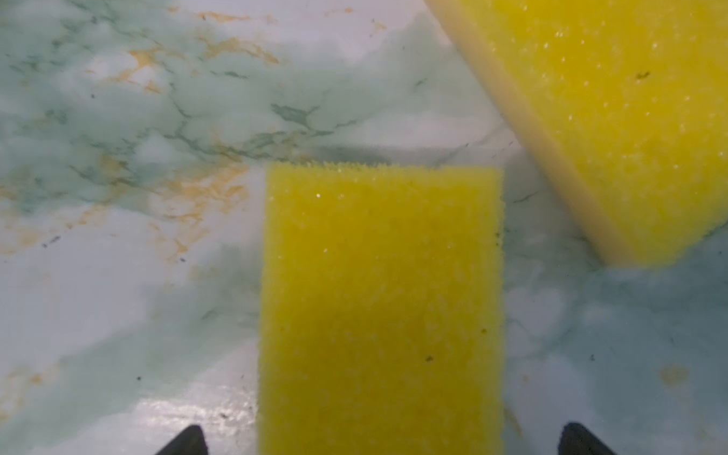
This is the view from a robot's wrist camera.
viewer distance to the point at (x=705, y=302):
11.6 cm
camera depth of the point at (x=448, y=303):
10.2 cm
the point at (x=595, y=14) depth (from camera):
10.4 cm
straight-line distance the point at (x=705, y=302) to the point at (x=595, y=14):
9.6 cm
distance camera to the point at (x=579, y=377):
11.7 cm
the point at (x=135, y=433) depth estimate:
12.2 cm
